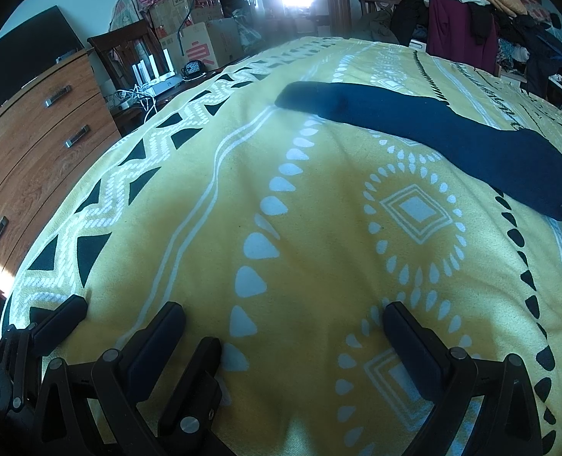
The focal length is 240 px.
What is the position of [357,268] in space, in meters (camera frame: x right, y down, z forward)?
(0.041, 0.022, 0.121)

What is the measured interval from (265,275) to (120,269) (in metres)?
0.095

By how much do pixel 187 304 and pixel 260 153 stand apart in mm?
129

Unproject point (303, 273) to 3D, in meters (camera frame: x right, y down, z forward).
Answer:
(0.012, 0.024, 0.122)

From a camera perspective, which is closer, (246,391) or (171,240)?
(246,391)

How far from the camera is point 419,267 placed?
0.117 m

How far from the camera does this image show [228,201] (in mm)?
155

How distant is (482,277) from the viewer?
0.105 metres

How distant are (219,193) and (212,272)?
60 millimetres

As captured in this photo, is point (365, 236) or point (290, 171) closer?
point (365, 236)

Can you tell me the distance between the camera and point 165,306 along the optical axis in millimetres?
100

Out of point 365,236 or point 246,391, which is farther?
point 365,236

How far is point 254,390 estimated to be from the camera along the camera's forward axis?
88 millimetres

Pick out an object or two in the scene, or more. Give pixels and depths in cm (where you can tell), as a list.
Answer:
- dark blue sock [440, 135]
- yellow blanket [306, 219]: 14.3 cm

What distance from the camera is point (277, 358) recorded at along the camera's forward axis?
0.097 m

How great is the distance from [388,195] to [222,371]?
0.483ft

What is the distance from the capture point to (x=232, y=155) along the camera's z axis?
0.606 ft

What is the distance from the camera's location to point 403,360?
0.261ft
